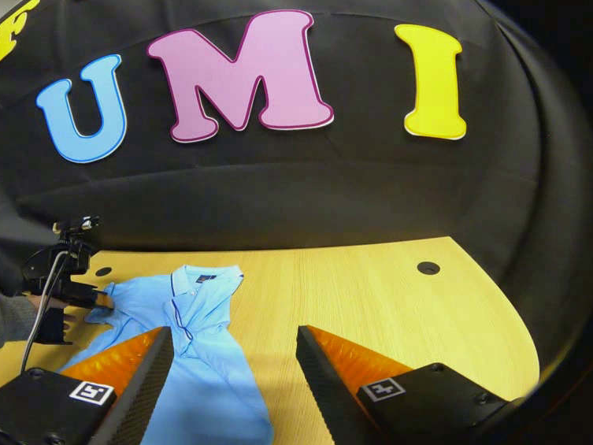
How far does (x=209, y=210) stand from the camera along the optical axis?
21.87 inches

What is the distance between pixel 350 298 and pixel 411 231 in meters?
0.28

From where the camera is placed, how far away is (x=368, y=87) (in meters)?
0.41

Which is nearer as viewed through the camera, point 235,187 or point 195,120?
point 195,120

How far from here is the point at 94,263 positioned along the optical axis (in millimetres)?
584

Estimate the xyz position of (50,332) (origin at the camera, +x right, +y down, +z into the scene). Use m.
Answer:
(-0.347, 0.198, 0.202)

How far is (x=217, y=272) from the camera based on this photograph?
55.0 cm

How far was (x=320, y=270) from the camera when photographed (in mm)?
535

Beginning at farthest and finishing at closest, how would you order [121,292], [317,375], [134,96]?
[121,292] → [134,96] → [317,375]

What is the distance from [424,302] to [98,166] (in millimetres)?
786

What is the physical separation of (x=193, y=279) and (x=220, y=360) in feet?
0.90

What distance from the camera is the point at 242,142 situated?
46.3 centimetres

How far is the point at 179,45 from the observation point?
1.095 ft

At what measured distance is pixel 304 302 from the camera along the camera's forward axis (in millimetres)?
439

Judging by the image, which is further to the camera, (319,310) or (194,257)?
(194,257)

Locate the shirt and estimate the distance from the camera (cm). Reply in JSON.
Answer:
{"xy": [206, 394], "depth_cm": 24.8}

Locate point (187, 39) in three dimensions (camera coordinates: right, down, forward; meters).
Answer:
(-0.175, -0.405, 0.330)

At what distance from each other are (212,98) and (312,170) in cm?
25.6
